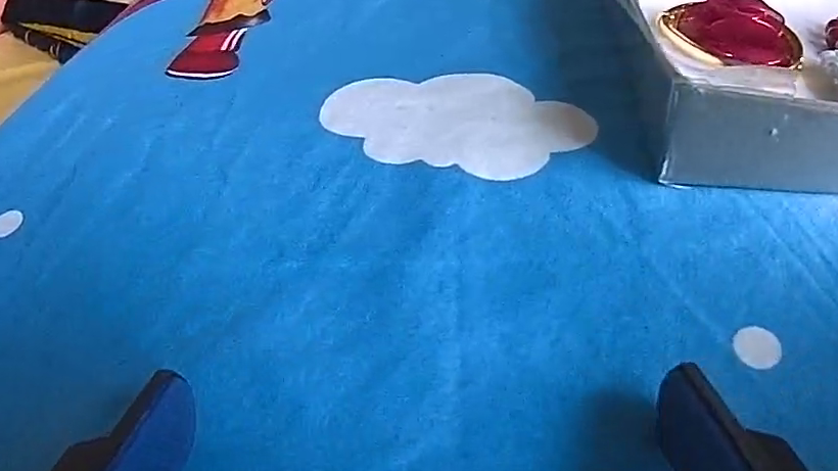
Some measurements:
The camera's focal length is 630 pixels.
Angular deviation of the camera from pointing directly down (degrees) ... 46 degrees
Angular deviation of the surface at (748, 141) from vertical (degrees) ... 1 degree
